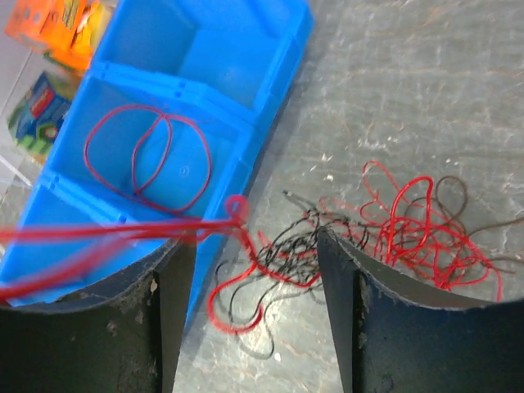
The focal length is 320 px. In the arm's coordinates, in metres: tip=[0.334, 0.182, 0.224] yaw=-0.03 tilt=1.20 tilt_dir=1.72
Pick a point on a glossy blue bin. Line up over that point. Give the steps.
Glossy blue bin: pixel (233, 52)
Going straight down, the gripper lands at: (341, 264)
Error right in the image ≈ -0.124 m
Error up in the image ≈ 0.300 m
Image right, in the arm's axes = (cos(yaw), sin(yaw)) = (cos(-0.03), sin(-0.03)) = (1.000, -0.030)
Image up, in the arm's axes = (-sin(yaw), cos(yaw)) = (0.030, 1.000)
Move = error right × image right + error up × image up = -0.124 × (1.000, -0.030) + 0.300 × (0.030, 1.000) = (-0.115, 0.304) m
Target = tip + move = (0.334, 0.182) + (-0.115, 0.304) = (0.219, 0.486) m
Distance to move = √((-0.115)² + 0.304²) = 0.325 m
Lined up already (within 0.02 m)? 0.325 ≥ 0.02, so no
